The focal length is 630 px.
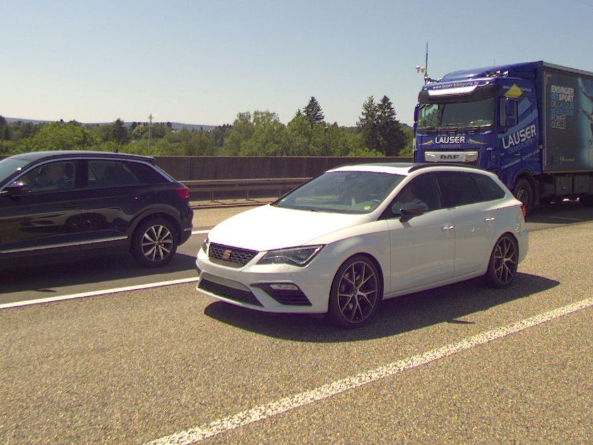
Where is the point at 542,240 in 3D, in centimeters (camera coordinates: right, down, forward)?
(437, 29, 1145)

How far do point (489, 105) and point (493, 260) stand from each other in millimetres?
11043

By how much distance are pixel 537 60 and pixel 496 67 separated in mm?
1488

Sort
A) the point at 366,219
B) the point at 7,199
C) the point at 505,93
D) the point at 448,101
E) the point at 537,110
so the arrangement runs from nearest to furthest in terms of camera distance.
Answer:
the point at 366,219 → the point at 7,199 → the point at 505,93 → the point at 537,110 → the point at 448,101

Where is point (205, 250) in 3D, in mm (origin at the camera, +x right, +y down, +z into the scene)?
(-882, 254, 6101)

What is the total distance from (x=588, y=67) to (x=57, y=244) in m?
15.9

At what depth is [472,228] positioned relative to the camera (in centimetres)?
691

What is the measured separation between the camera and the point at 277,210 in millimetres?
6301

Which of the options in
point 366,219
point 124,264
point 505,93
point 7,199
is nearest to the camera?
point 366,219

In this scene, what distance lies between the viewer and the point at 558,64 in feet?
55.2

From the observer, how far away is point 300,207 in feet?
21.3

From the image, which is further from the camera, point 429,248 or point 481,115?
point 481,115

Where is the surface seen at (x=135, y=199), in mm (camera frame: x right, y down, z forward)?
(-2120, -300, 8181)

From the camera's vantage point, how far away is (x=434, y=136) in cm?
1631

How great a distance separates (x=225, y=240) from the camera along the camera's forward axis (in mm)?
5820

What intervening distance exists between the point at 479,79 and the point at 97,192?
10830 mm

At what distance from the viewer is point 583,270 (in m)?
8.50

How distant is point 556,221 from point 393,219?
9.99 meters

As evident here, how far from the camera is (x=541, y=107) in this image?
16.5 m

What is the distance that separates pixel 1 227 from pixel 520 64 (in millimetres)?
13388

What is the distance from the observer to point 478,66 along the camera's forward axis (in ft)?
54.8

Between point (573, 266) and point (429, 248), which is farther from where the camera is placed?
point (573, 266)
